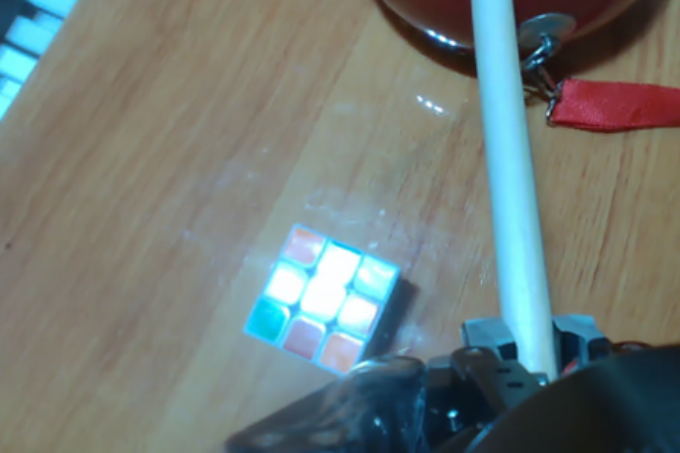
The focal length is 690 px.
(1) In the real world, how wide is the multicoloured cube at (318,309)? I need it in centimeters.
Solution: 5.5 centimeters
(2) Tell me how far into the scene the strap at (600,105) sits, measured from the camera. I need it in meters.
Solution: 0.377 meters
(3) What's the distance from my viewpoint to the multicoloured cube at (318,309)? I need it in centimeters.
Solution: 31.0 centimeters
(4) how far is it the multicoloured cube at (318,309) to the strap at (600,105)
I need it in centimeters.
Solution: 18.8 centimeters
